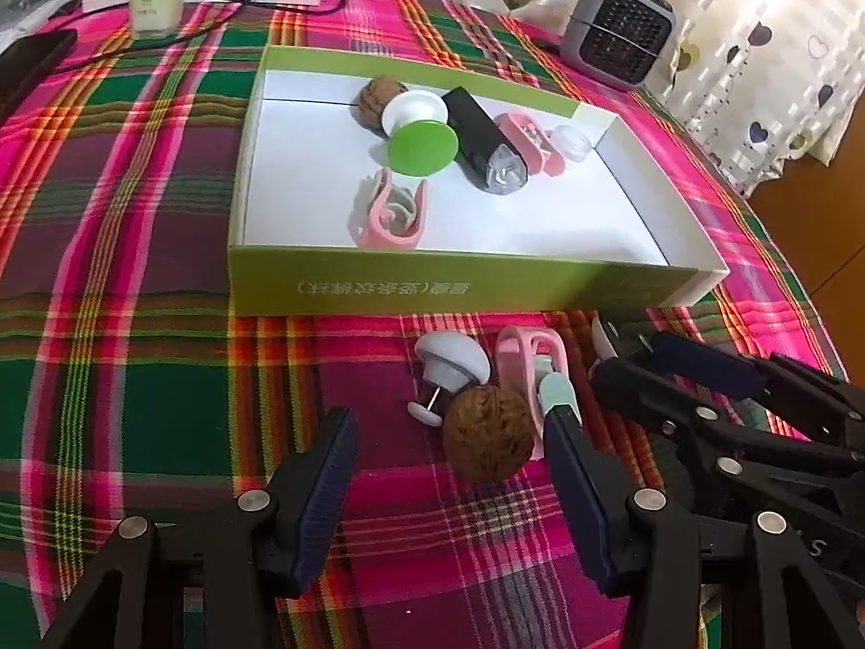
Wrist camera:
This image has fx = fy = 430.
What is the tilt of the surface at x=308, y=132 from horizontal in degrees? 2°
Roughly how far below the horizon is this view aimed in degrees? 53°
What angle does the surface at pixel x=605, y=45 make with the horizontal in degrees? 86°
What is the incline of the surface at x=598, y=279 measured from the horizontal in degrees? 89°
